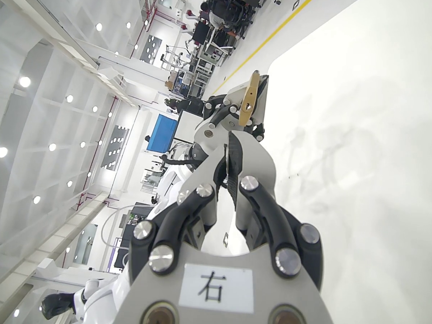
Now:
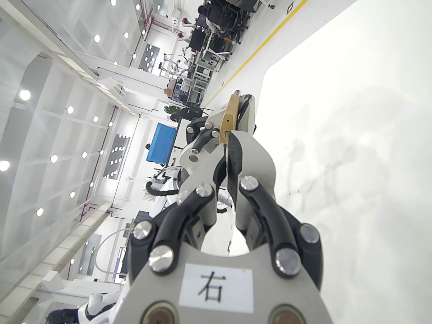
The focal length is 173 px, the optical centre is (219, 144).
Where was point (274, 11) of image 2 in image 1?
[279, 7]
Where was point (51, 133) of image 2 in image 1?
[50, 121]
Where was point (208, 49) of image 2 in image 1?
[211, 42]
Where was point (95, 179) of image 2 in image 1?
[93, 169]
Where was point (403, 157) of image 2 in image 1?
[397, 139]
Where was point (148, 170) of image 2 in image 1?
[146, 163]
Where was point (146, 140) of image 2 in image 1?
[145, 133]
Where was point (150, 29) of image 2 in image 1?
[153, 20]
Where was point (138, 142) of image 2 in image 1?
[137, 134]
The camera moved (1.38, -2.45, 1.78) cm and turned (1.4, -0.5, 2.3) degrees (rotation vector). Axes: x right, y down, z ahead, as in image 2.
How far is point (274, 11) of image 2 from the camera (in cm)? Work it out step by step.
Same point in image 1: (279, 7)
Lens distortion: too large to triangulate
Depth ~ 249.2 cm
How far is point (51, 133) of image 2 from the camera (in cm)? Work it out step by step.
Same point in image 1: (50, 121)
Lens distortion: too large to triangulate
Depth ~ 355.9 cm
